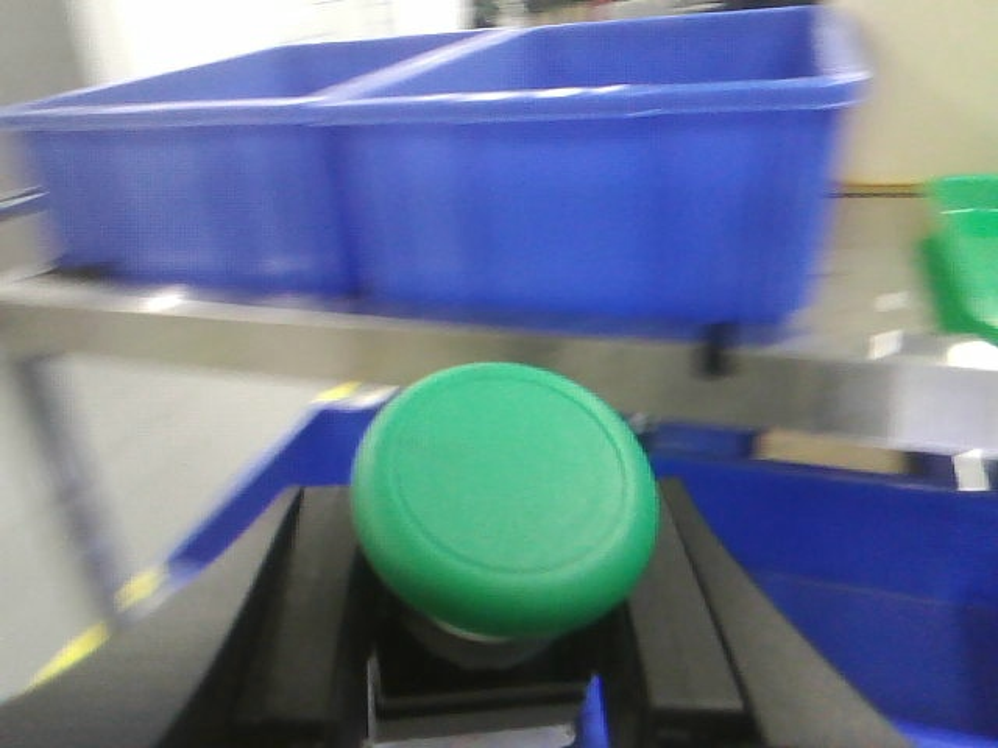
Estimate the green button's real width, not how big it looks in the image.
36 millimetres.
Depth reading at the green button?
90 millimetres.
